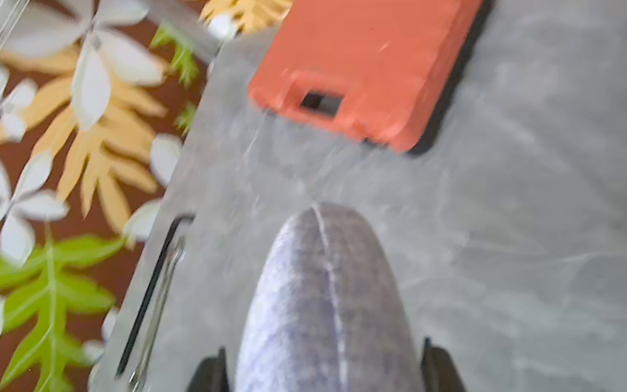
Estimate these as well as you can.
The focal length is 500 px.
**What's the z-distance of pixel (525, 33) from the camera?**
473 millimetres.

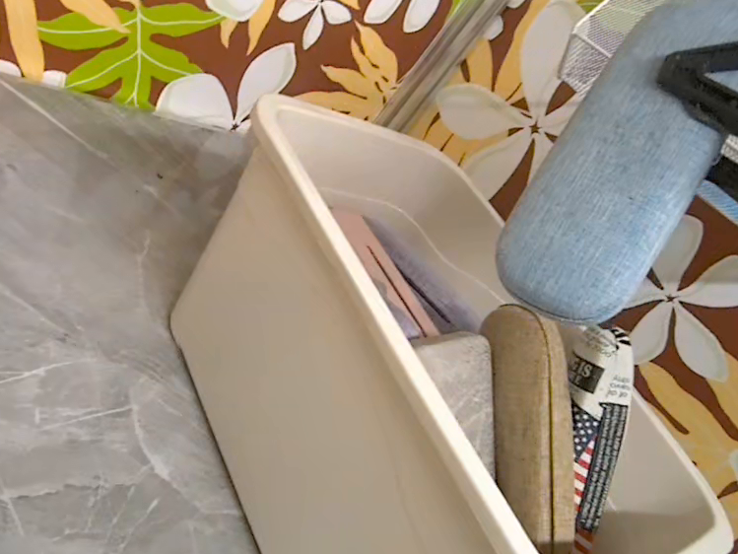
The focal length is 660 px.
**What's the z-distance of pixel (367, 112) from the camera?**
923 millimetres.

